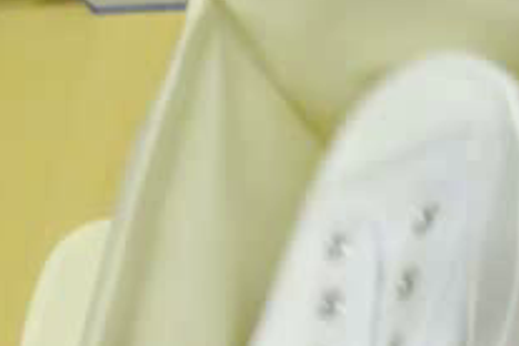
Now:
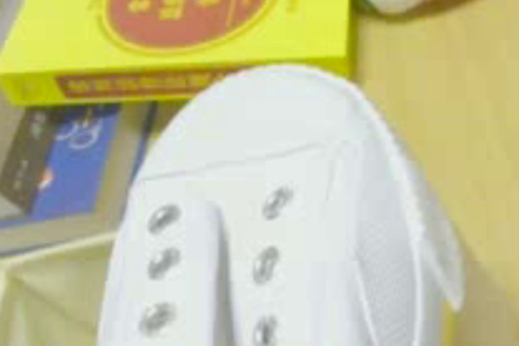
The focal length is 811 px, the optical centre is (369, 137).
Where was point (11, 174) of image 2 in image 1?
out of view
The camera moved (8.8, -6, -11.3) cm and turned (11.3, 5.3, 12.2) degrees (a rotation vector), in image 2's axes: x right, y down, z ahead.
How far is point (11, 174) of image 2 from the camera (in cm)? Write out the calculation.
Match in image 1: out of view, so can't triangulate
Depth by eye ≈ 55.1 cm
